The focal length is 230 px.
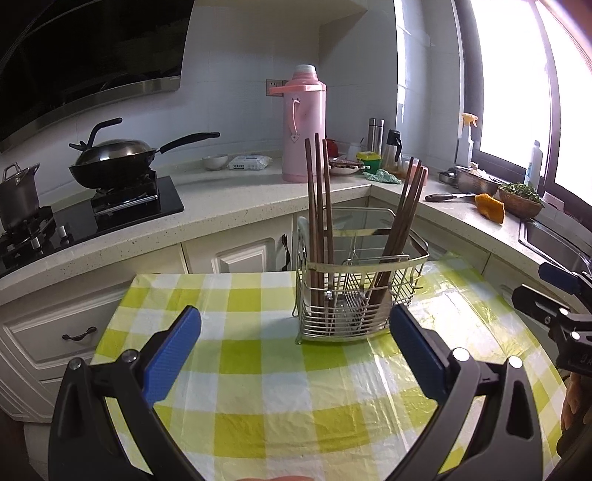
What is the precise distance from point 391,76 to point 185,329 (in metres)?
1.038

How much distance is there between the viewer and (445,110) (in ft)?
2.656

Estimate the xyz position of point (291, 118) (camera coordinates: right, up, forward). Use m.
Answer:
(-0.009, 0.346, 0.568)

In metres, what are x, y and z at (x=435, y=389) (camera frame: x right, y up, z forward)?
(0.053, -0.055, 0.061)

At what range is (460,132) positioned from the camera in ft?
2.606

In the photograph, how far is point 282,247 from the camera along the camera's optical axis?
24.90 inches

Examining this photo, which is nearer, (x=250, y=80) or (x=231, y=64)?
(x=231, y=64)

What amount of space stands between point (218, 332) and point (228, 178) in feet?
1.807

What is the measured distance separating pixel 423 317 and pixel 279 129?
1062mm

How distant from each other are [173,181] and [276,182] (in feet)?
1.326

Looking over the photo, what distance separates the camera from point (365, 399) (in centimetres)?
22.2

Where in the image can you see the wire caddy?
[355, 296]

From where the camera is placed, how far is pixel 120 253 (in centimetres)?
35.5

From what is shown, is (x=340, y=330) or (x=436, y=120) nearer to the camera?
(x=340, y=330)

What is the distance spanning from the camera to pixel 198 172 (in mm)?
850

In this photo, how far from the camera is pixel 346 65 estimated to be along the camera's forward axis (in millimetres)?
839

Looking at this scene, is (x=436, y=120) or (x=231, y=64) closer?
(x=231, y=64)

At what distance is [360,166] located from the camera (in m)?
0.673
